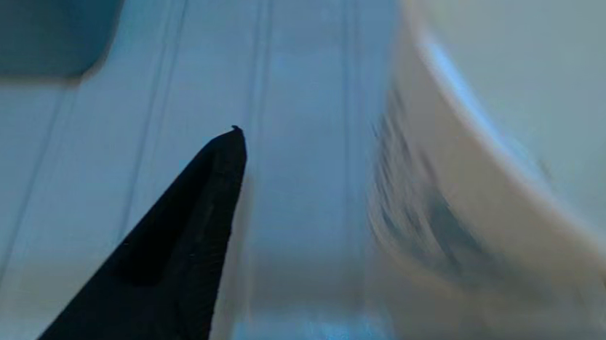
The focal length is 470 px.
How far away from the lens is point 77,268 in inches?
5.47

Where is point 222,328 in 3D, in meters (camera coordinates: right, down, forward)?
(-0.020, 0.041, 0.128)

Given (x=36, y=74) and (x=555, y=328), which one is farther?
(x=36, y=74)

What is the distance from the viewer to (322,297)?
0.128 metres

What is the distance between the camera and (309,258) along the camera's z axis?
0.134m

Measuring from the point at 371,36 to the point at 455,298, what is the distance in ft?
0.340

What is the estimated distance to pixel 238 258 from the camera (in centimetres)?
13.8

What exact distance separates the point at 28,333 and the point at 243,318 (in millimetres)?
54

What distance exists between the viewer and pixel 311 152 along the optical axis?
0.153 metres

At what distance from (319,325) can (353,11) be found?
0.122 meters

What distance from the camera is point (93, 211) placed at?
0.486ft

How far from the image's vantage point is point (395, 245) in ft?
0.440

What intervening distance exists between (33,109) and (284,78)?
0.082 m

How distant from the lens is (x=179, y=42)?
0.598ft

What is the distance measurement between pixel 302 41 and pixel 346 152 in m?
0.053

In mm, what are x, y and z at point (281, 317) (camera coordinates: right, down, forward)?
(-5, 39, 126)

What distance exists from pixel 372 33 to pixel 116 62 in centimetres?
9.3

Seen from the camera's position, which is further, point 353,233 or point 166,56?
point 166,56

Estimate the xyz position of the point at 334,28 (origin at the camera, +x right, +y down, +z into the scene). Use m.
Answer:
(0.012, -0.054, 0.182)

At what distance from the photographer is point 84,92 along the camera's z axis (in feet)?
0.562

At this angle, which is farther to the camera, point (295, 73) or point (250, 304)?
point (295, 73)
